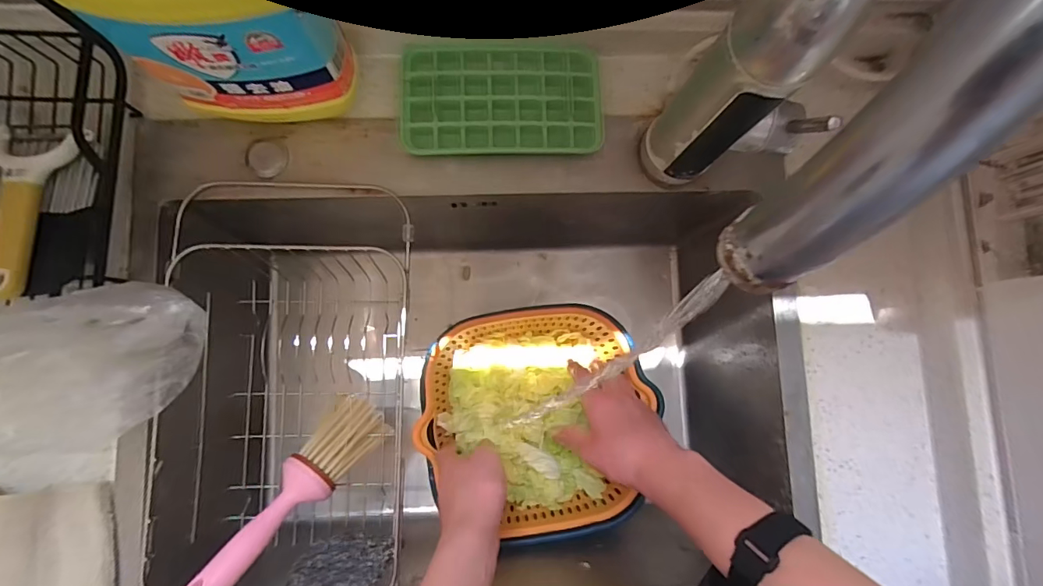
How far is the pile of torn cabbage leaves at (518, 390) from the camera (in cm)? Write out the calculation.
Edges: (434, 420), (582, 420)
Real size ~ 17.2 cm
Size in pixels = 582 - 434 = 148 px
Focal length ~ 470 px
Distance = focal length * real size / size in pixels = 470 * 17.2 / 148 = 54.6 cm
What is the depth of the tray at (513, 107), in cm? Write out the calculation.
Edges: (400, 99), (600, 99)
Real size ~ 18.3 cm
Size in pixels = 600 - 400 = 200 px
Distance = focal length * real size / size in pixels = 470 * 18.3 / 200 = 43.0 cm
